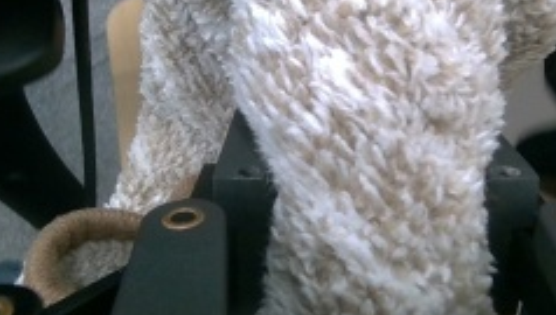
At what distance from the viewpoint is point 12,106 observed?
0.371 metres

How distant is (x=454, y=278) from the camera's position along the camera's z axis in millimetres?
73

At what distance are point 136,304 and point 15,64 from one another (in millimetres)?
285

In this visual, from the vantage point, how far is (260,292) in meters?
0.081

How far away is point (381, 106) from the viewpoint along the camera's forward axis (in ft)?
0.234

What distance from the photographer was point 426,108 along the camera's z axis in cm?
7.1

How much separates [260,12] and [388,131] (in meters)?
0.026

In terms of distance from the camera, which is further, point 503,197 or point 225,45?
point 225,45

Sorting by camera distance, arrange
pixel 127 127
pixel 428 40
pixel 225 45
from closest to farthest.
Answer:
pixel 428 40, pixel 225 45, pixel 127 127

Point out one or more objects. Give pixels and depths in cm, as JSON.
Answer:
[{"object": "fluffy cloth", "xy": [367, 120], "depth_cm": 7.1}]

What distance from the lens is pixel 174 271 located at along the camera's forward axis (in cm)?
6.3

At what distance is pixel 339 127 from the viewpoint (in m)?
0.072

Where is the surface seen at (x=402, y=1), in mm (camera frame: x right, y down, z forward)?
(18, -22, 70)

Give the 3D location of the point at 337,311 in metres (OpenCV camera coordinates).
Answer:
(0.008, 0.021, 0.073)

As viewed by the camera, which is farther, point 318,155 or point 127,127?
point 127,127

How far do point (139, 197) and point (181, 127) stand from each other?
0.069 ft

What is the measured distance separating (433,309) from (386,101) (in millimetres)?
30

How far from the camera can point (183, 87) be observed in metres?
0.119
